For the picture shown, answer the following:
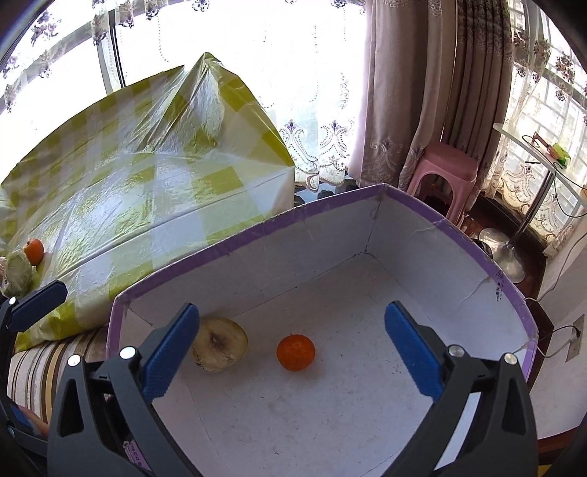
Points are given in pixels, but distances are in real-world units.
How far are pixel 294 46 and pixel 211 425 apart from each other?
3.291ft

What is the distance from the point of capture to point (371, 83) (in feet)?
2.398

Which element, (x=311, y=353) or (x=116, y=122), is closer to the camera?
(x=311, y=353)

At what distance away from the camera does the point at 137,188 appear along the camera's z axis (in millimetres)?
270

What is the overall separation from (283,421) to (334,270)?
0.197 m

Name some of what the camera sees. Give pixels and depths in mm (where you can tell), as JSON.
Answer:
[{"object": "pink stool", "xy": [446, 173], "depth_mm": 780}, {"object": "pale yellow fruit", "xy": [219, 344], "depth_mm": 208}, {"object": "orange", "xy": [295, 352], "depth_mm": 199}, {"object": "green wrapped fruit", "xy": [17, 273]}]

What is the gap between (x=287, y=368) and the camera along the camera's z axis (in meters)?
0.199

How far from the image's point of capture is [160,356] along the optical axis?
0.066 metres

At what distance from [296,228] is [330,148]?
3.135 ft

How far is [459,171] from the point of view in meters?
0.745

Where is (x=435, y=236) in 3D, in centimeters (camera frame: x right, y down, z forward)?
(15.1, -0.6, 20.6)

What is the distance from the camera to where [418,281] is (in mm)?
243

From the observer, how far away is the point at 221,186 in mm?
249

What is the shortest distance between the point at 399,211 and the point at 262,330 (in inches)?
8.09

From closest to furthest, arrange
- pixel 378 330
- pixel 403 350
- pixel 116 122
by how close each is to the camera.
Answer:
pixel 403 350
pixel 378 330
pixel 116 122

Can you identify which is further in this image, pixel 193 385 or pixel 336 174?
pixel 336 174

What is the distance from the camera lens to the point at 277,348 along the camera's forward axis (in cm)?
20.9

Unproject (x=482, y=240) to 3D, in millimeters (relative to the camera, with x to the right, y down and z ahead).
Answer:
(1181, -10, 1035)
